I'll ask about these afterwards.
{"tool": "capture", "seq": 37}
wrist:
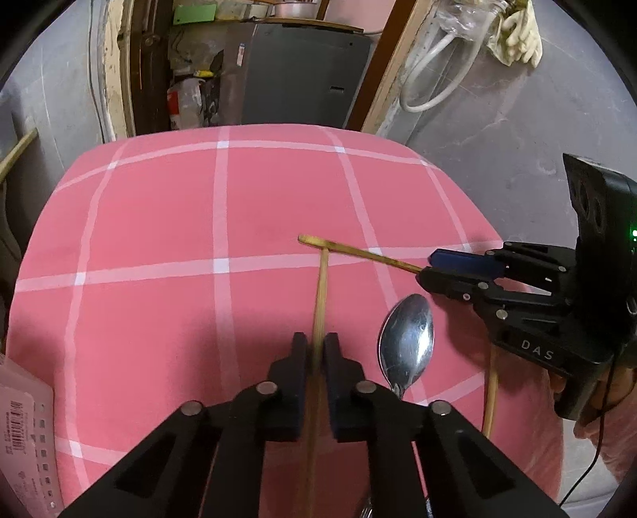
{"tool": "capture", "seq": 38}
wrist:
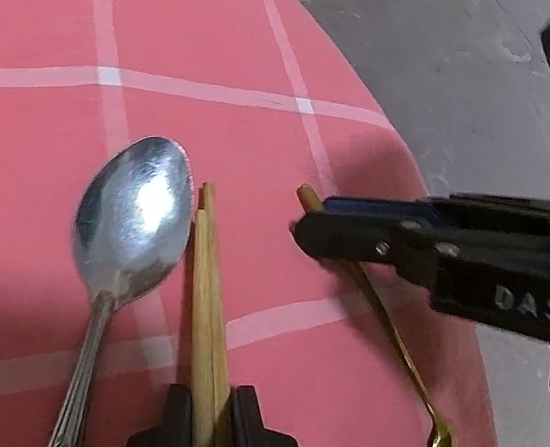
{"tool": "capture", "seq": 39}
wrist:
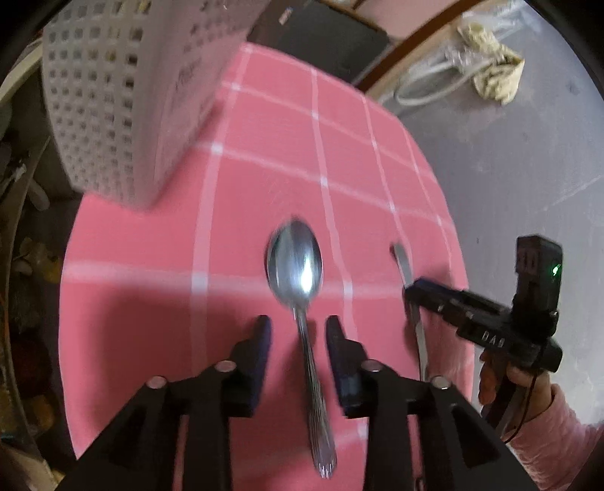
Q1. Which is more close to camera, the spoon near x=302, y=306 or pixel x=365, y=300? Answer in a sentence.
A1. In the comparison between the spoon near x=302, y=306 and pixel x=365, y=300, the closer to the camera is the spoon near x=302, y=306.

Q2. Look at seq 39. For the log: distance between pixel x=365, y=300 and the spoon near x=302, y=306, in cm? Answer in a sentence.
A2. Measured point to point, pixel x=365, y=300 and the spoon near x=302, y=306 are 6.1 cm apart.

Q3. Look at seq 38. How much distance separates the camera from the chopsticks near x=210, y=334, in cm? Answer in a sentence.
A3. The chopsticks near x=210, y=334 has a depth from the camera of 12.2 cm.

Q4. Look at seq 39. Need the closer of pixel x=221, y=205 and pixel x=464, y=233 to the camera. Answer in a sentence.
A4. Between pixel x=221, y=205 and pixel x=464, y=233, the lens is nearest to pixel x=221, y=205.

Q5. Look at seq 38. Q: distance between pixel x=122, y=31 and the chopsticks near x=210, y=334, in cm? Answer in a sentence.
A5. The estimated distance from the chopsticks near x=210, y=334 to pixel x=122, y=31 is 13.3 cm.

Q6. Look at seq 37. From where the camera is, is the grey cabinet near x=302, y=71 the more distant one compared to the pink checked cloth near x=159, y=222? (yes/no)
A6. Yes.

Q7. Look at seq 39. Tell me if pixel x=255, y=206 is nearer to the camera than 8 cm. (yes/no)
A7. No.

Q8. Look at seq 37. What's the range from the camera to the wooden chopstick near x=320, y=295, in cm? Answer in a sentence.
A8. The wooden chopstick near x=320, y=295 sits 14.1 cm from the camera.

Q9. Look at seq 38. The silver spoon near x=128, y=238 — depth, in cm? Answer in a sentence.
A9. The range from the camera to the silver spoon near x=128, y=238 is 11.7 cm.

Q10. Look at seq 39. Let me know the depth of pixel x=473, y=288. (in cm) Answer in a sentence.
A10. Pixel x=473, y=288 lies at roughly 57.7 cm from the camera.

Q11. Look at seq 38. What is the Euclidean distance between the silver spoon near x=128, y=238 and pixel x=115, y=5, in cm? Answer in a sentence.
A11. Measured in 3D, the distance from the silver spoon near x=128, y=238 to pixel x=115, y=5 is 12.1 cm.

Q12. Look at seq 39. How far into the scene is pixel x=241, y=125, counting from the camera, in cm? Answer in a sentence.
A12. Along the camera's viewing axis, pixel x=241, y=125 is 17.4 cm out.

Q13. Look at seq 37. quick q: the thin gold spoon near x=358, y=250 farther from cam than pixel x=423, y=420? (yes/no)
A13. Yes.

